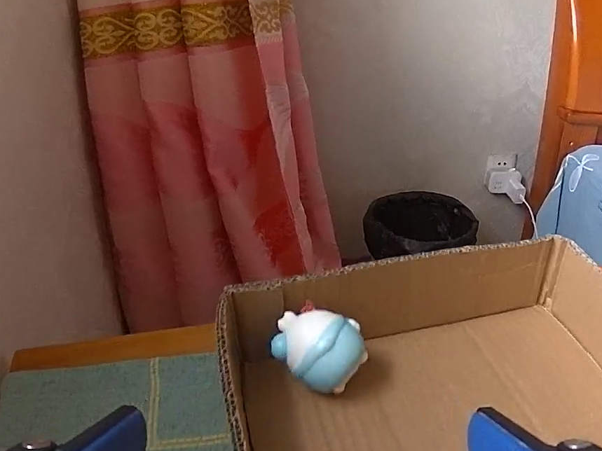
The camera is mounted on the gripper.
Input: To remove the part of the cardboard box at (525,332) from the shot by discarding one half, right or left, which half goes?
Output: Right.
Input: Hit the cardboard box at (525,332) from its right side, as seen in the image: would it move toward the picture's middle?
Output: Yes.
